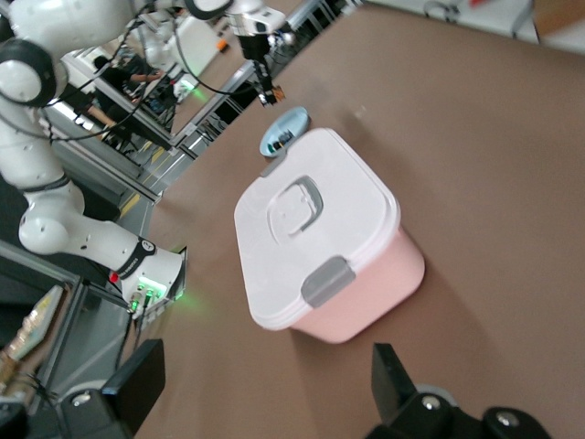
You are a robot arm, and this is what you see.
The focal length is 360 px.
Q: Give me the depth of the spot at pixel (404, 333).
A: 47.4 cm
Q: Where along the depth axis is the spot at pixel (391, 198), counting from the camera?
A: 41.5 cm
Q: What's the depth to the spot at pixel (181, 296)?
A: 94.1 cm
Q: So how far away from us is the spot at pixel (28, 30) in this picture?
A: 63.7 cm
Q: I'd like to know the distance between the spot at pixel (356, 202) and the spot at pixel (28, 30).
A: 67.3 cm
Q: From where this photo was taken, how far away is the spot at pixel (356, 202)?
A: 44.6 cm
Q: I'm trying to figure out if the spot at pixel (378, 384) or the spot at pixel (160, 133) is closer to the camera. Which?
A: the spot at pixel (378, 384)
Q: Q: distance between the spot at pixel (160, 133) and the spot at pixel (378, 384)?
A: 229.4 cm
